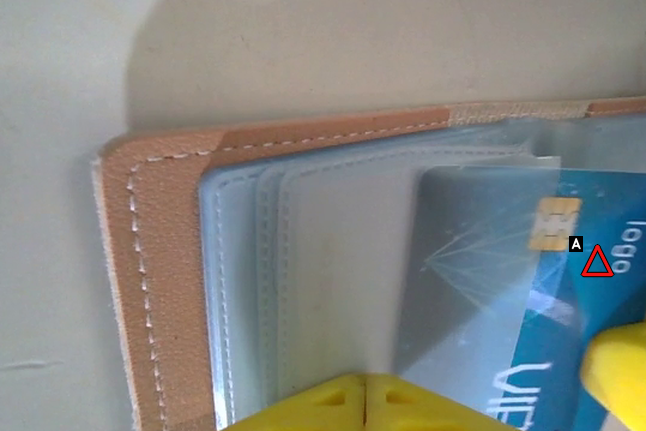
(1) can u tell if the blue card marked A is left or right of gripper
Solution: right
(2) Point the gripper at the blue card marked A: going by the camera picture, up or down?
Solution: up
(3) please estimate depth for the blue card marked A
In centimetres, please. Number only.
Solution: 9.4
